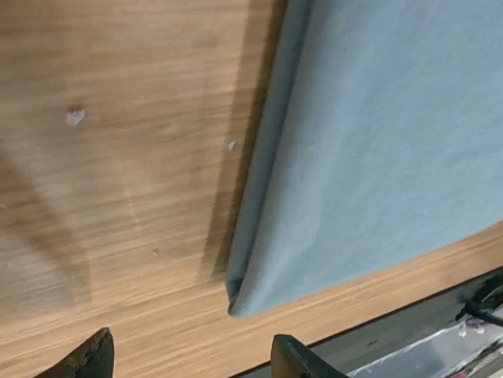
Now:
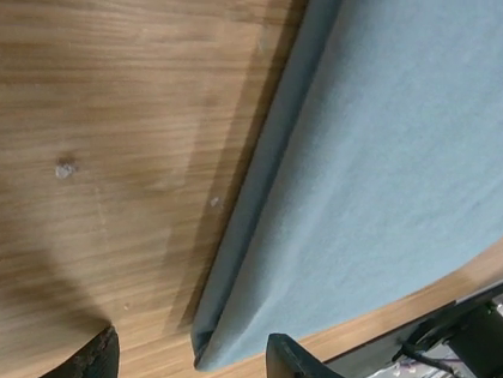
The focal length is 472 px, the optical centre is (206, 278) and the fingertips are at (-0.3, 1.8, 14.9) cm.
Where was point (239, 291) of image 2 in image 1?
[264, 236]
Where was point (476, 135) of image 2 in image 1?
out of view
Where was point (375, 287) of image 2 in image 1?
[412, 233]
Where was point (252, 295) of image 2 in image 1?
[277, 240]
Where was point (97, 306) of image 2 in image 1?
[126, 251]
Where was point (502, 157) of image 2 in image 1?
out of view
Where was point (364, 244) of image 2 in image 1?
[395, 186]
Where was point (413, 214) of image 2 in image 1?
[449, 152]
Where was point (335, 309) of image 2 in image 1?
[372, 255]
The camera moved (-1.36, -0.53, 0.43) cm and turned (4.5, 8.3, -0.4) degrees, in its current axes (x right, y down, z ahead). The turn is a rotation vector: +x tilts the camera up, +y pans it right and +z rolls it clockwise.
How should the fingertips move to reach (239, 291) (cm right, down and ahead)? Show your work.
Same point in image 1: (264, 236)
Lens distortion: small
Corrected for the turn = (264, 236) rotated by (-4.5, -8.3, 0.4) degrees = (195, 274)
Disparity in x = 195 - 239 = -44 px
Pixels from centre = 195 - 206 = -11 px
Depth = (focal length × move right - pixels from centre × move ahead) / disparity = (472 × (-1.36) - (-11) × 0.43) / (-44) = (-641.92 - (-4.73)) / (-44) = -637.19 / (-44) = 14.5 cm
Right of the camera = (x - centre x) × depth / focal length = (239 - 206) × 14.5 / 472 = 1.0 cm
Down from the camera = (y - centre y) × depth / focal length = (291 - 278) × 14.5 / 472 = 0.4 cm
Offset = (right, down, depth) - fingertips = (1.0, 0.4, 14.5) - (-0.3, 1.8, 14.9) = (1.3, -1.4, -0.4) cm
If I closed now, would that point be between the fingertips? maybe
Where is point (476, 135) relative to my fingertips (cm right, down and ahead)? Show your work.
Same point in image 1: out of view, so can't triangulate
Estimated depth ≈ 13.4 cm
Right of the camera = (x - centre x) × depth / focal length = (476 - 206) × 13.4 / 472 = 7.7 cm
Down from the camera = (y - centre y) × depth / focal length = (135 - 278) × 13.4 / 472 = -4.1 cm
Offset = (right, down, depth) - fingertips = (7.7, -4.1, 13.4) - (-0.3, 1.8, 14.9) = (8.0, -5.9, -1.5) cm
If I closed now, would that point be between the fingertips? no
